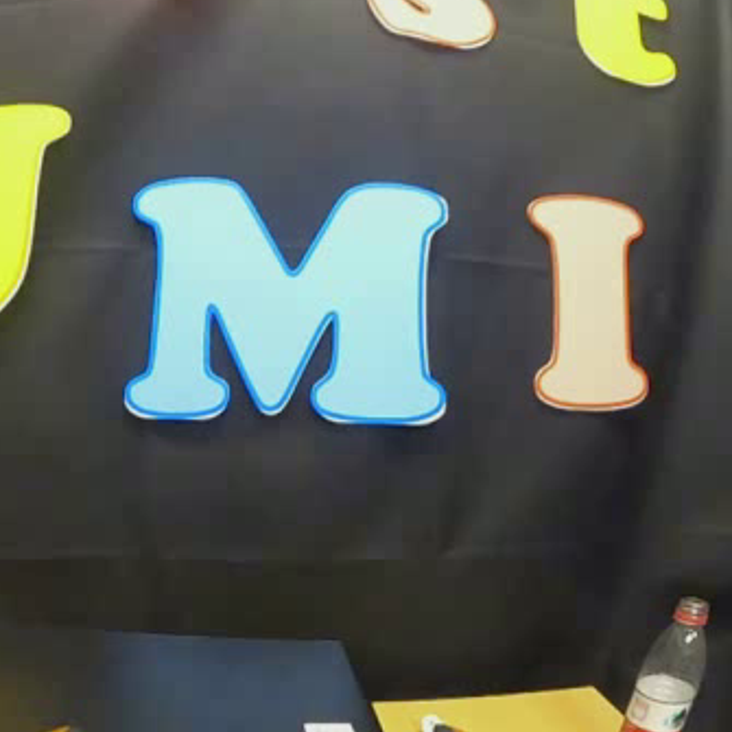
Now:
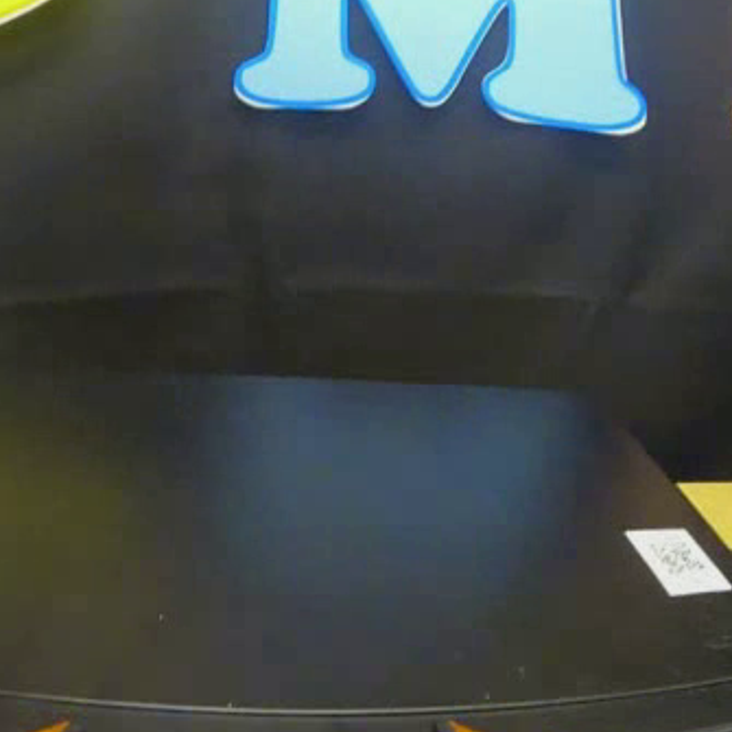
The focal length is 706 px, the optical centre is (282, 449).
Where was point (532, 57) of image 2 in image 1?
[351, 365]
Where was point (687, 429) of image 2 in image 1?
[508, 651]
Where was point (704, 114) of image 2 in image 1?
[506, 389]
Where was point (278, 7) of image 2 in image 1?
[159, 329]
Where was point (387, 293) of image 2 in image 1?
[237, 559]
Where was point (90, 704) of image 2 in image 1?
out of view
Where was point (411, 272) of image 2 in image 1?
[256, 542]
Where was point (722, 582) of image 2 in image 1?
out of view
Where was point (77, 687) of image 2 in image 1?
out of view
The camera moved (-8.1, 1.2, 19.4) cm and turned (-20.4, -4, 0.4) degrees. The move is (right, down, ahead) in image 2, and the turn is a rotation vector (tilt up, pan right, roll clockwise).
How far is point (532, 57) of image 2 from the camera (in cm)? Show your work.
Same point in image 1: (351, 365)
Lens distortion: too large to triangulate
Estimated depth ≈ 46.4 cm
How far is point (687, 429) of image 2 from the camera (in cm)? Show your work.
Same point in image 1: (508, 651)
Lens distortion: too large to triangulate
Estimated depth ≈ 64.6 cm
